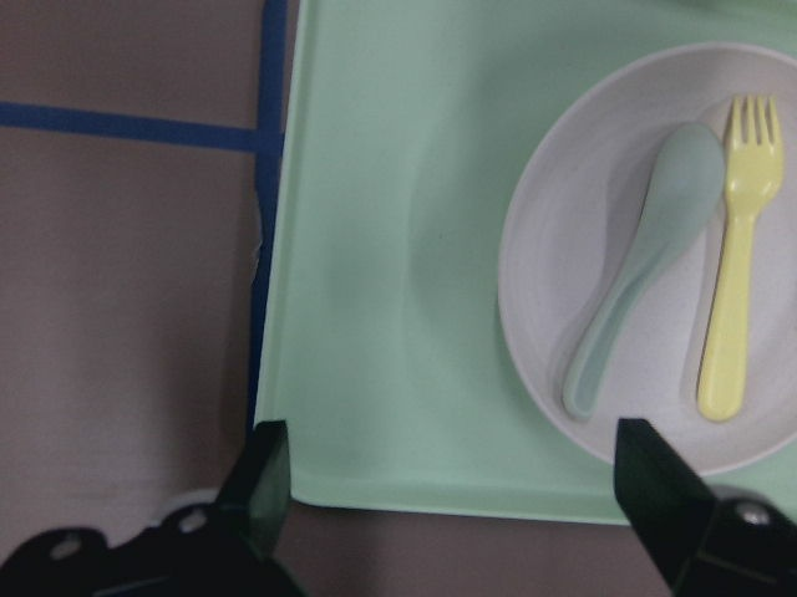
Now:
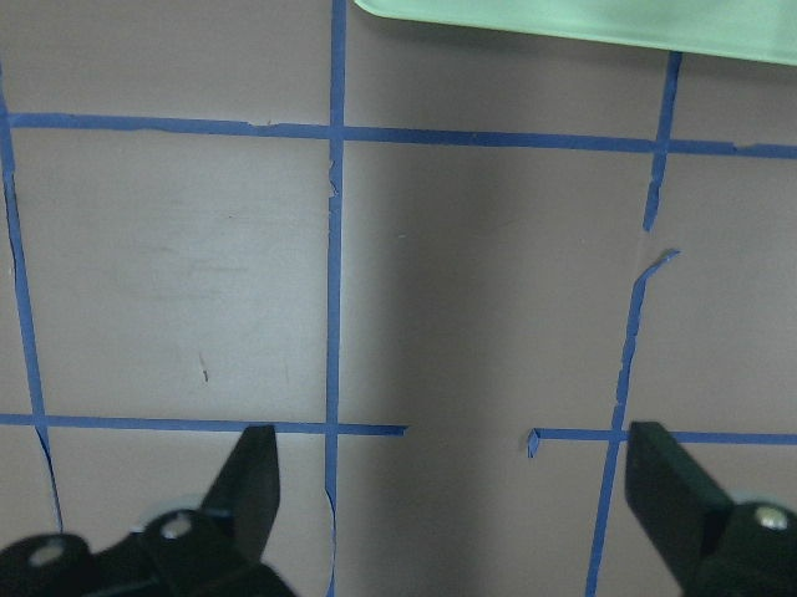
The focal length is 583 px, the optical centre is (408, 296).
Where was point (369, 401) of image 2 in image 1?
out of view
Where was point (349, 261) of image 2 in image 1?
out of view
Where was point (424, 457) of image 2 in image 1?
out of view
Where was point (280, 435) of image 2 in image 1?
on the gripper
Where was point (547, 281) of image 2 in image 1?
out of view
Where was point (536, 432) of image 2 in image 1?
out of view
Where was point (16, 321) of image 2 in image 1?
out of view
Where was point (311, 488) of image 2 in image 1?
out of view
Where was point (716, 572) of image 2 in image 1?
on the gripper
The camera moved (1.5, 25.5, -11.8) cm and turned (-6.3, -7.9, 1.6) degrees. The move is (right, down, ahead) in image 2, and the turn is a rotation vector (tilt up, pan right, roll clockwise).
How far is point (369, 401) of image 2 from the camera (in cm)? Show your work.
In image 1: out of view, so can't triangulate
Estimated depth ≈ 48.1 cm
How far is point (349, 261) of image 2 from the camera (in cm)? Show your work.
In image 1: out of view, so can't triangulate
Estimated depth ≈ 44.8 cm
